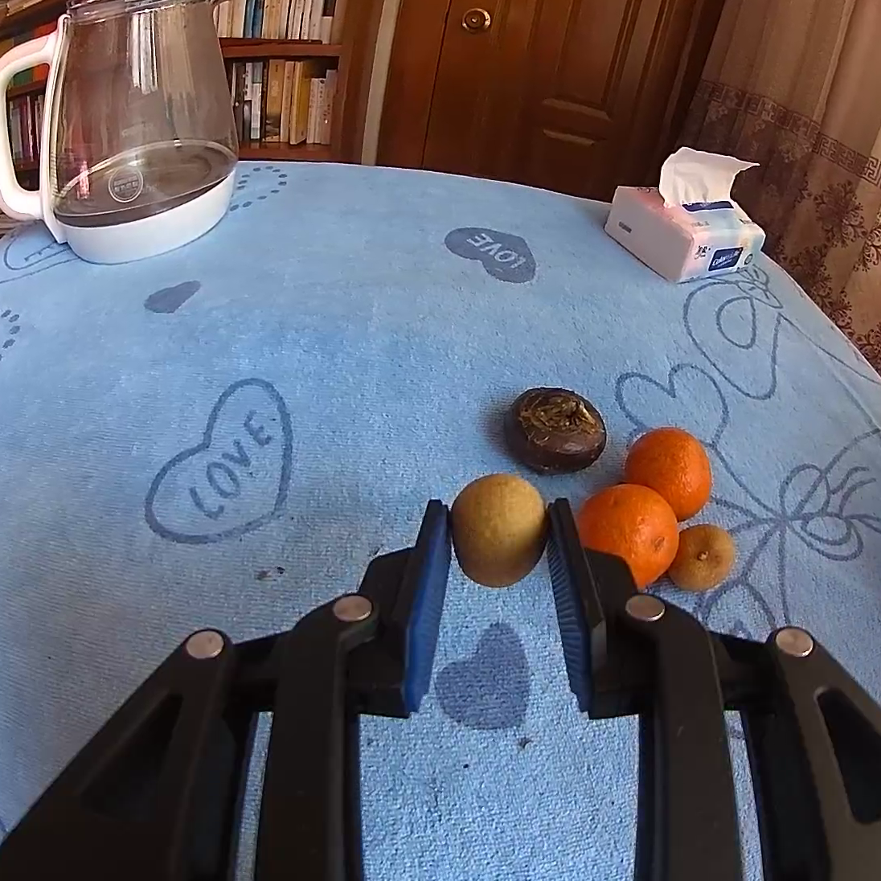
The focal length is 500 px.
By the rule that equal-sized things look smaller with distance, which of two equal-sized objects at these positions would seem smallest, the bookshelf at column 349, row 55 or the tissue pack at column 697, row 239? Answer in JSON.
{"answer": "the bookshelf"}
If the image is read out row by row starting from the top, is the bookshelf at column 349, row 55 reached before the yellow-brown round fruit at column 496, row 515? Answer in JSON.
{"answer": "yes"}
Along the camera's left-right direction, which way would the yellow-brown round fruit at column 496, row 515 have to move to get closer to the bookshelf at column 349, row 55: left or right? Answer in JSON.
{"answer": "left"}
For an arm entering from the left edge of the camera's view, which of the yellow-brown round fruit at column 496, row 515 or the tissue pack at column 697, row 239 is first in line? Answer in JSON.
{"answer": "the yellow-brown round fruit"}
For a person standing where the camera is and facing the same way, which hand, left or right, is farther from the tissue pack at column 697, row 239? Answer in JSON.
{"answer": "left"}
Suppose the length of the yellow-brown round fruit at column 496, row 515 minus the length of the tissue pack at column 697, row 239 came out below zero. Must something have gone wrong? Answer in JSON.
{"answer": "no"}
